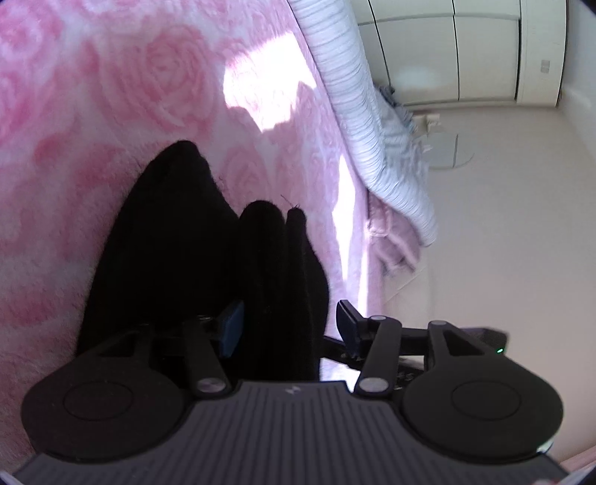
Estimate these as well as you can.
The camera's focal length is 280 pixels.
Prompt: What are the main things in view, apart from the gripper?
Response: Black cloth, pink rose-patterned bedding, rolled pale bedding, white cabinet, floor

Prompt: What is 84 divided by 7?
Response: 12

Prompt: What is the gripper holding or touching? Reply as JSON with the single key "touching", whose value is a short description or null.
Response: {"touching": "black cloth"}

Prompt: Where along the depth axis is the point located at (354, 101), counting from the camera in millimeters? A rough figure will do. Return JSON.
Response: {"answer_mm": 642}

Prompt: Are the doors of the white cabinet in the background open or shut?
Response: The white cabinet's doors are shut.

